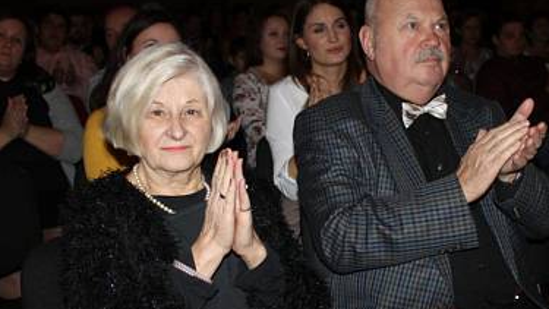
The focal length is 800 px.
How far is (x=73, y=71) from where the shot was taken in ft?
19.4

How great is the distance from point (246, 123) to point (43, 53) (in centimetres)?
271

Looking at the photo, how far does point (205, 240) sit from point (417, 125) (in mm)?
778

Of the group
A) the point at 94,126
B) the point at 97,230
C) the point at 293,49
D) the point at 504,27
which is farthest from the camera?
the point at 504,27

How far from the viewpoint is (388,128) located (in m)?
2.23

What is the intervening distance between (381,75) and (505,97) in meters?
2.93

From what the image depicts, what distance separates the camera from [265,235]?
2.08 metres

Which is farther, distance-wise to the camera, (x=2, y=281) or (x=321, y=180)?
(x=2, y=281)

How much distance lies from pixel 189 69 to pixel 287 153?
1.30 m

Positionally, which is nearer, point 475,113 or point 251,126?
point 475,113

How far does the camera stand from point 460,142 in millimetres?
2337

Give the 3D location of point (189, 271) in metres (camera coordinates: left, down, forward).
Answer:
(0.20, 0.27, 1.89)

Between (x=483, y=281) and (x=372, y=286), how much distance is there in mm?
321

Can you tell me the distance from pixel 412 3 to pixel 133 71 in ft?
2.63

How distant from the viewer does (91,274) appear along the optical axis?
186cm

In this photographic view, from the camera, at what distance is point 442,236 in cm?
194

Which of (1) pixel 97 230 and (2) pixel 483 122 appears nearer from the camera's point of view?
(1) pixel 97 230

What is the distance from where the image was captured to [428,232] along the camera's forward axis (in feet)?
6.37

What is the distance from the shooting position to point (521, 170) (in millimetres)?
2163

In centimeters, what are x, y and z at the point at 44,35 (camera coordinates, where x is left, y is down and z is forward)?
(177, -92, 637)

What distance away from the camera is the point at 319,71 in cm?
365

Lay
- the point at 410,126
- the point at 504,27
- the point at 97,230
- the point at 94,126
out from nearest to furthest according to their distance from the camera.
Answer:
the point at 97,230 < the point at 410,126 < the point at 94,126 < the point at 504,27

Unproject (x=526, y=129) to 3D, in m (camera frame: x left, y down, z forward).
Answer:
(-0.60, -0.06, 1.90)
